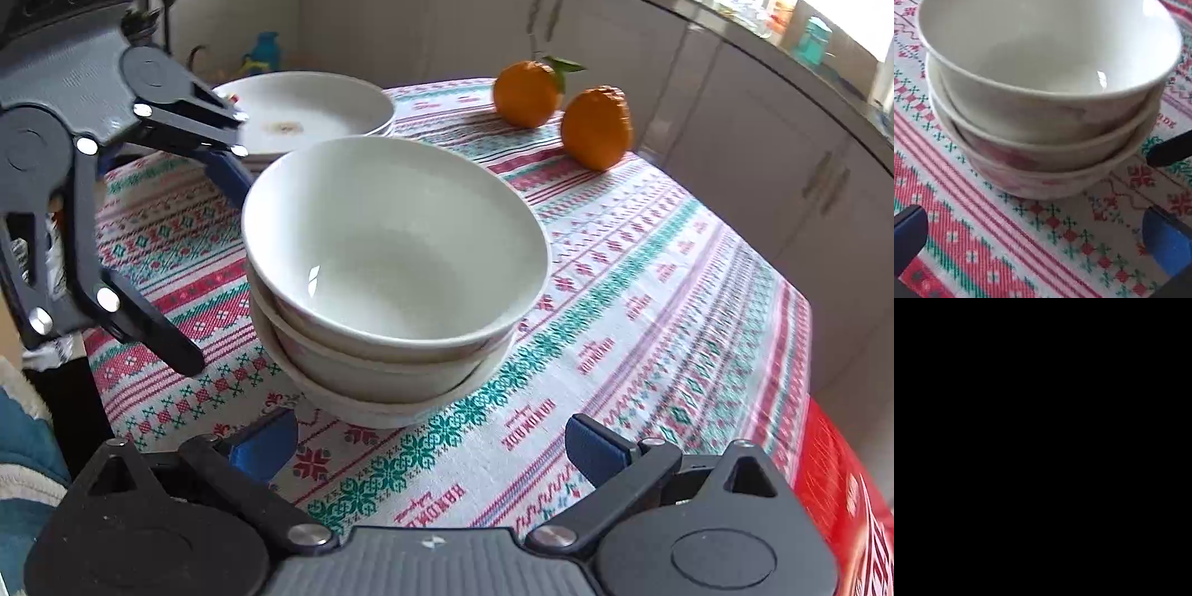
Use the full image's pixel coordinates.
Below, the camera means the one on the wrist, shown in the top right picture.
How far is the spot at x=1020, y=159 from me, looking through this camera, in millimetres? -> 142 millimetres
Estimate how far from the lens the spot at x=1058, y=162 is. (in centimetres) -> 14.3 centimetres
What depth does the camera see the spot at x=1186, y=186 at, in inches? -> 8.3 inches
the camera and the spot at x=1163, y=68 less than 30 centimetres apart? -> yes
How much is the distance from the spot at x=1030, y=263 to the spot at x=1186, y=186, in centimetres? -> 10.2 centimetres
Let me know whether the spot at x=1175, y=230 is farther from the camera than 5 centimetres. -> yes
